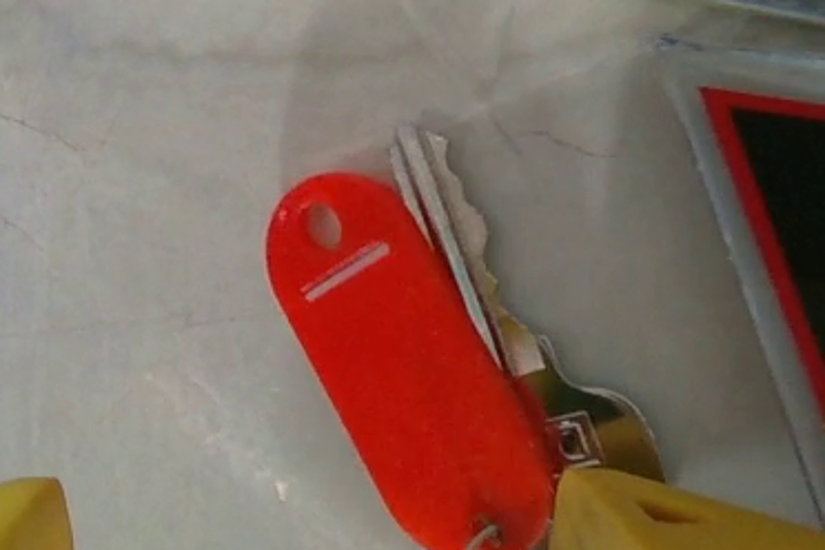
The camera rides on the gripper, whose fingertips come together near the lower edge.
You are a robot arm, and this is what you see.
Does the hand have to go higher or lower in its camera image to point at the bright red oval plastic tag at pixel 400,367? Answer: up
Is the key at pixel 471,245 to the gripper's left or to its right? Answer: right
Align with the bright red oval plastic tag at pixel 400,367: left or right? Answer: right
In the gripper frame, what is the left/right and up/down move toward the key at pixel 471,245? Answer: right by 19 millimetres, up by 23 millimetres
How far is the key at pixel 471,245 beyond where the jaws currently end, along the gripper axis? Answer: 20 millimetres
